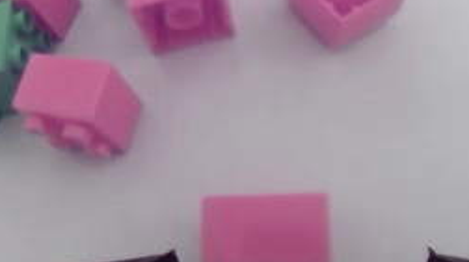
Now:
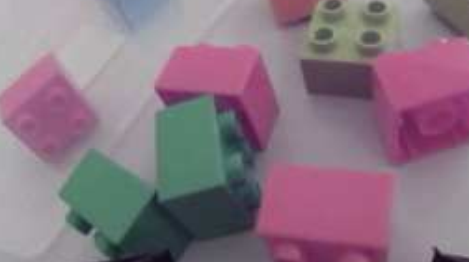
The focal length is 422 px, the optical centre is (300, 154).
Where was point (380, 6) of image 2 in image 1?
out of view
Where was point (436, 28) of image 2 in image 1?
out of view
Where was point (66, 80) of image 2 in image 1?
out of view
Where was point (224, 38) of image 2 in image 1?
out of view
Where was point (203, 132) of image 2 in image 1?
out of view
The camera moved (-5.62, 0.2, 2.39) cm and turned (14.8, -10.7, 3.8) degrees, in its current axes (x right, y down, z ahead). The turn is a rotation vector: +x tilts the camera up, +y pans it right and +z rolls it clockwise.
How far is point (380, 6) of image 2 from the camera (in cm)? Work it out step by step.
Match in image 1: out of view, so can't triangulate
Estimated depth ≈ 14.4 cm
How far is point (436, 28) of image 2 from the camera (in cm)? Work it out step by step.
Match in image 1: out of view, so can't triangulate
Estimated depth ≈ 16.2 cm
